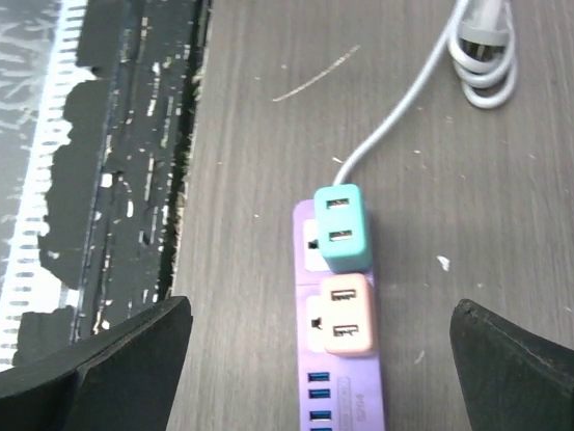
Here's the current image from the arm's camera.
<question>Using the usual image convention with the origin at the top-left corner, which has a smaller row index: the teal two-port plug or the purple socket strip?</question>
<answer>the teal two-port plug</answer>
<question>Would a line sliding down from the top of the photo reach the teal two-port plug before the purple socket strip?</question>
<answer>yes</answer>
